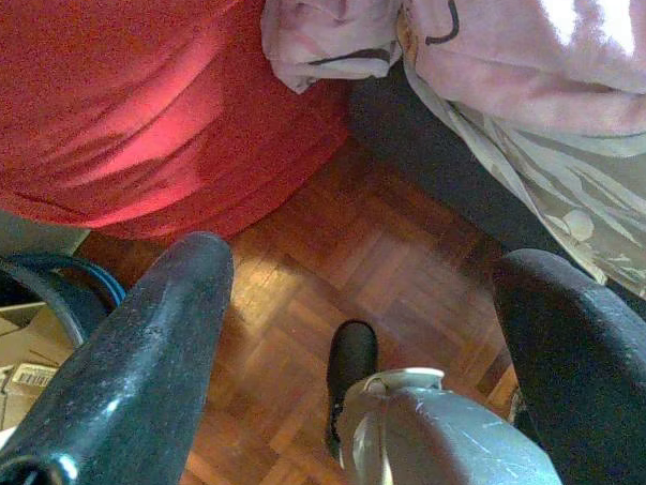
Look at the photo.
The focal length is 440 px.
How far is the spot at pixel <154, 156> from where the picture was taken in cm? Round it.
Looks like 35 centimetres.

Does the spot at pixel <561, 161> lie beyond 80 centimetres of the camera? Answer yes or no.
No

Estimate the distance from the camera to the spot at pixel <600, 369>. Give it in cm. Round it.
Depth: 6 centimetres.

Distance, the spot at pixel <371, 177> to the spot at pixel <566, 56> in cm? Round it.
It's about 42 centimetres.

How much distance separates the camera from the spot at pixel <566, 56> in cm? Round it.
Maybe 25 centimetres.

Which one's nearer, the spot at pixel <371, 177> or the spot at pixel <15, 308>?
the spot at pixel <15, 308>

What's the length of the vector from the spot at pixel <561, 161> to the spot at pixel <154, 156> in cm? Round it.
roughly 34 centimetres

